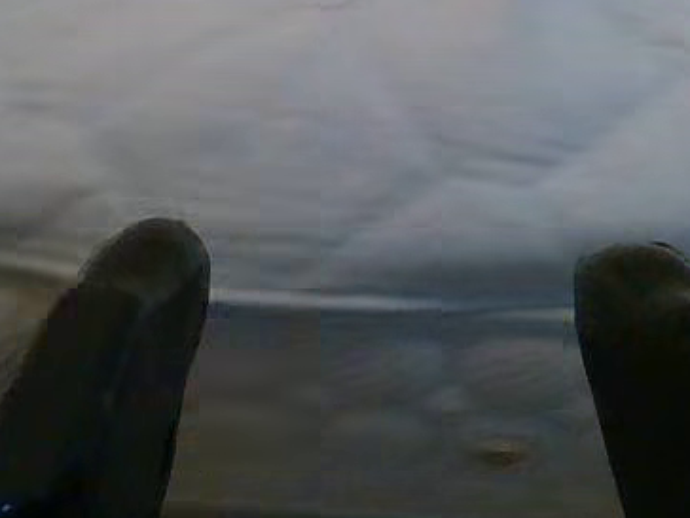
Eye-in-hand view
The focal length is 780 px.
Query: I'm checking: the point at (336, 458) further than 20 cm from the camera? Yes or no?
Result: Yes.
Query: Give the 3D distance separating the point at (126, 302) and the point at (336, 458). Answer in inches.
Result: ~15.1 in.
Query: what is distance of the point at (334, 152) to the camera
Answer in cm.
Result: ~33.6 cm.
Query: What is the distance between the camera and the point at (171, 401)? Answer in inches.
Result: ~3.4 in.
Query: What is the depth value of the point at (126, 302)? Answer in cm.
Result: ~7.4 cm.
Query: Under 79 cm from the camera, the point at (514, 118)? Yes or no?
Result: Yes.
